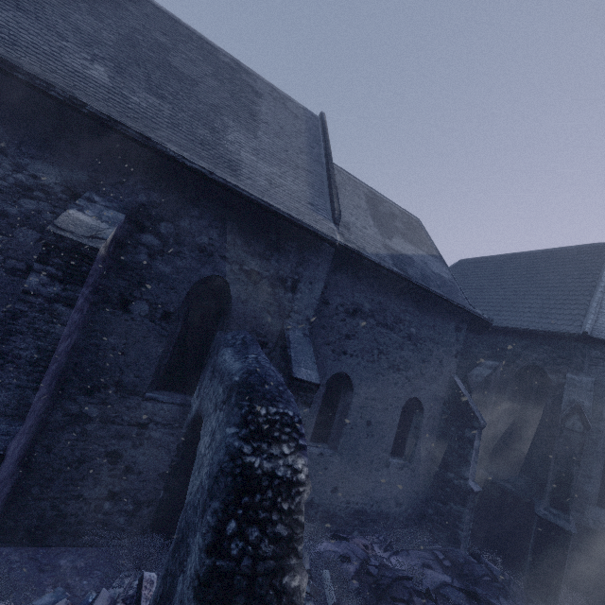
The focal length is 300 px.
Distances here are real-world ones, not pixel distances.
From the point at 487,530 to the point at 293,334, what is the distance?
30.1 ft

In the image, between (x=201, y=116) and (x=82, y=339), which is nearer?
(x=82, y=339)

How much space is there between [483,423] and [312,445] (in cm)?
544

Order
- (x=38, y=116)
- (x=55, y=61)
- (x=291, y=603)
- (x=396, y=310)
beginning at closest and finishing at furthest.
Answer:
(x=291, y=603), (x=38, y=116), (x=55, y=61), (x=396, y=310)

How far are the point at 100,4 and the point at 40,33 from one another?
3148mm

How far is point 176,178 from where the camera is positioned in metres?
5.99

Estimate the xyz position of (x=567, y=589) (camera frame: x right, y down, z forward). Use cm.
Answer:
(699, 756, 797)

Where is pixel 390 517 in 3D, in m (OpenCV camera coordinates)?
(2.62, 6.38, 8.97)

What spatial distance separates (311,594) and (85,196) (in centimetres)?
797

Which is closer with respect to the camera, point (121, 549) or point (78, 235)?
point (78, 235)

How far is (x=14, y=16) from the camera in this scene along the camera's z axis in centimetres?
549

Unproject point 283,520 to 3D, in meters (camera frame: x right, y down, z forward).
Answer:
(-0.17, 1.96, 2.71)

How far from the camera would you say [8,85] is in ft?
16.0

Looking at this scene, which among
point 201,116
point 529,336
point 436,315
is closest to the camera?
point 201,116

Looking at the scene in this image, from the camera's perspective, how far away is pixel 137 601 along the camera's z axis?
4.24m

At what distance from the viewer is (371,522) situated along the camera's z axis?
8648 millimetres

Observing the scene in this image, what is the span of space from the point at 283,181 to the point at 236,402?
19.6 feet

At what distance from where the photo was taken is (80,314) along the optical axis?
5004mm

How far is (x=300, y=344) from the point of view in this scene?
662 cm

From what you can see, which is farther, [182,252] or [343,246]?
[343,246]

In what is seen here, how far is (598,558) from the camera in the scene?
7918mm

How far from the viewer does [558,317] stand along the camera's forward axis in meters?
10.4

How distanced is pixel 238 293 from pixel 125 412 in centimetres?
309
